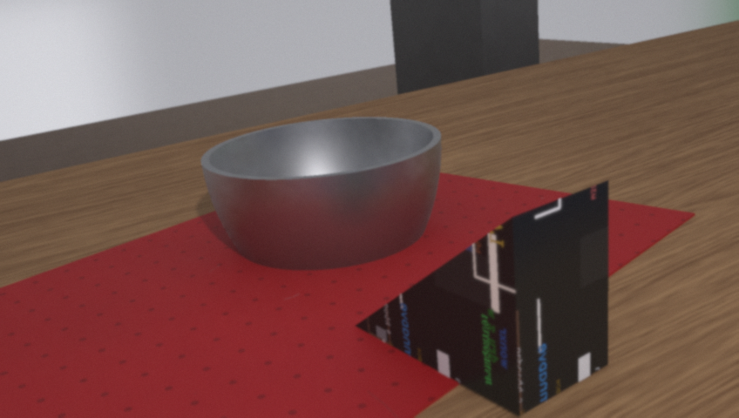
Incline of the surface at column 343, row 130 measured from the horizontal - 86°
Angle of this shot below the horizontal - 19°
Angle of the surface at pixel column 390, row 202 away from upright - 10°
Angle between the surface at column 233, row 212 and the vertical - 10°
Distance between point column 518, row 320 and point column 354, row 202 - 13 cm
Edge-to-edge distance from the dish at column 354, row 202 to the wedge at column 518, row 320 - 4 cm
